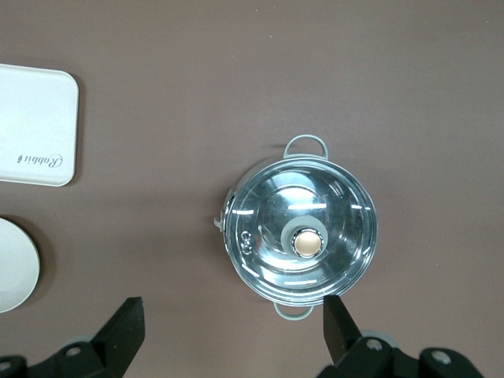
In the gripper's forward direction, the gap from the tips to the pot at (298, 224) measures 28 centimeters.
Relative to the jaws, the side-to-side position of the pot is 8 centimeters right.
